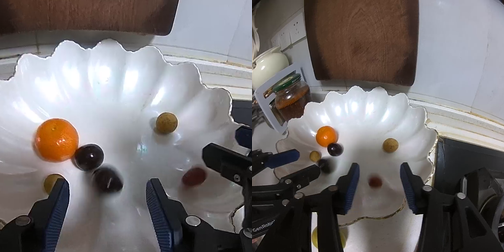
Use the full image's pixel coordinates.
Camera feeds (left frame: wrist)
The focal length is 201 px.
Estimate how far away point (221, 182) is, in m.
0.168
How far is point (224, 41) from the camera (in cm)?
29.0
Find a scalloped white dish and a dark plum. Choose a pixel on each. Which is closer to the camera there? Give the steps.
Scalloped white dish: at (109, 80), depth: about 27.8 cm
Dark plum: at (107, 179), depth: about 17.1 cm
Comparison: 17.1 < 27.8
Answer: dark plum
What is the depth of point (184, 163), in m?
0.215
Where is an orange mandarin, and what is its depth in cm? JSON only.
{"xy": [56, 139], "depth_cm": 18.5}
